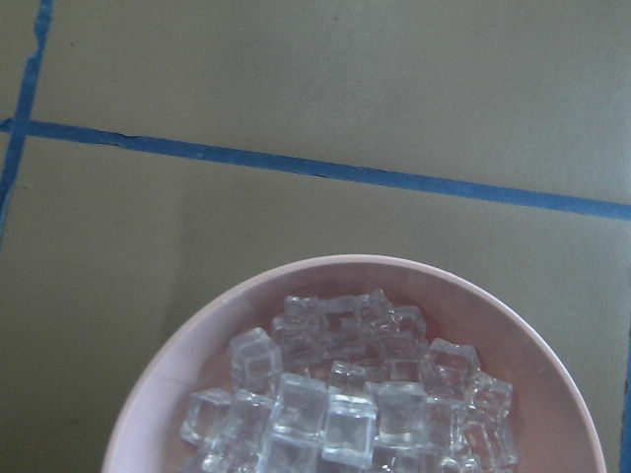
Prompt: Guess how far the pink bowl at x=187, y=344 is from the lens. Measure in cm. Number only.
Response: 19.2

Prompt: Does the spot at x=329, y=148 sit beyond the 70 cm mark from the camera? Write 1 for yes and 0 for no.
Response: 0

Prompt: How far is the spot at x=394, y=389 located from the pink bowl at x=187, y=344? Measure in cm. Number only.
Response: 10.2

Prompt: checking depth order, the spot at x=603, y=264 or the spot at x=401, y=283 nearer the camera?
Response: spot at x=401, y=283

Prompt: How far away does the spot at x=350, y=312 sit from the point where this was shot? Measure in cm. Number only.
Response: 23.7

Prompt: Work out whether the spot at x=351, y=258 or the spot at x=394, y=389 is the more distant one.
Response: spot at x=394, y=389

